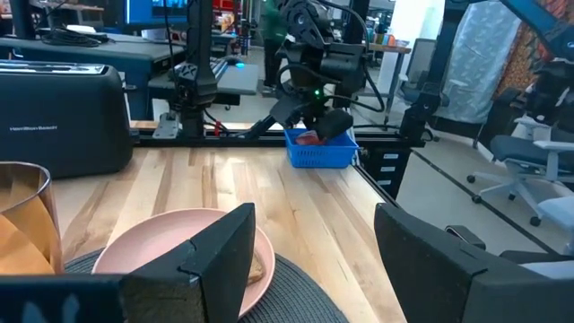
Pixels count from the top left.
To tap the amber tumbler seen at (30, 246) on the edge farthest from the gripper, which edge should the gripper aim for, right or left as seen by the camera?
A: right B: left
B
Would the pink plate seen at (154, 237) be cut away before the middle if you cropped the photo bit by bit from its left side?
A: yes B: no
A
